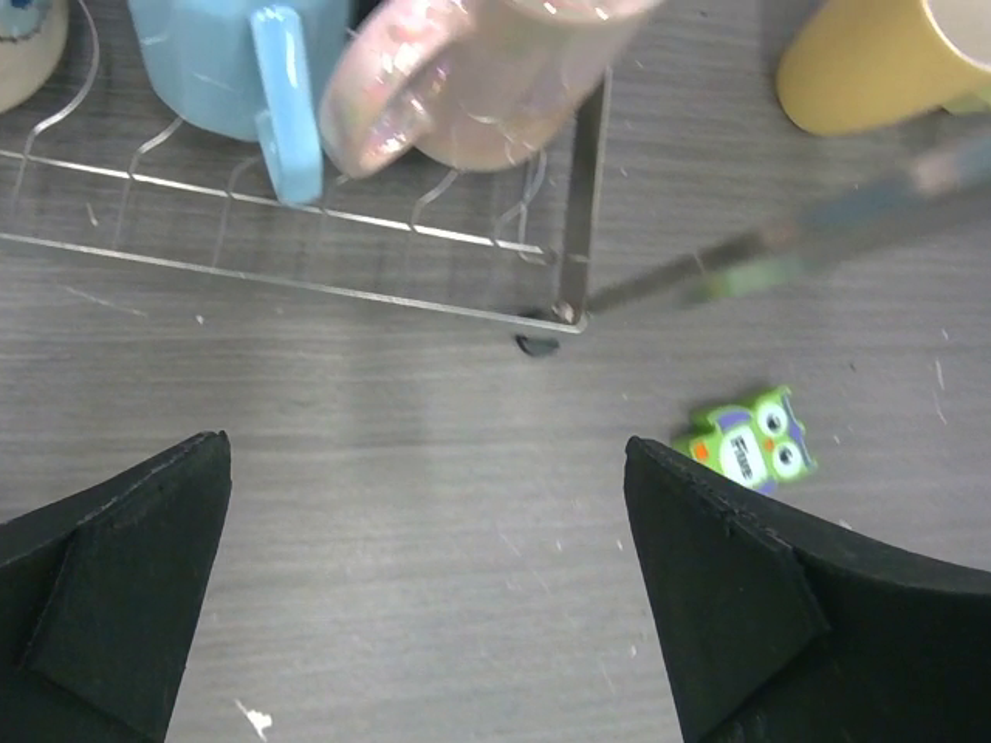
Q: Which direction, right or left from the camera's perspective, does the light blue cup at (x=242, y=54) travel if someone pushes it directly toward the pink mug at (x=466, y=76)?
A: Right.
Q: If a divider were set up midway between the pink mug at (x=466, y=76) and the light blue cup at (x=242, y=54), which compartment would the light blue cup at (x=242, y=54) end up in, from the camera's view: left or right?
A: Left.
